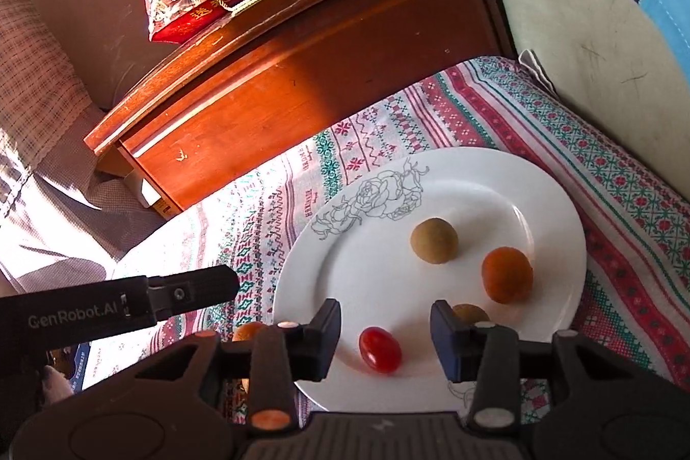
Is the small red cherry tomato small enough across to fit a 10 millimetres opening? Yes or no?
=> No.
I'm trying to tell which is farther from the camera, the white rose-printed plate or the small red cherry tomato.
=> The white rose-printed plate.
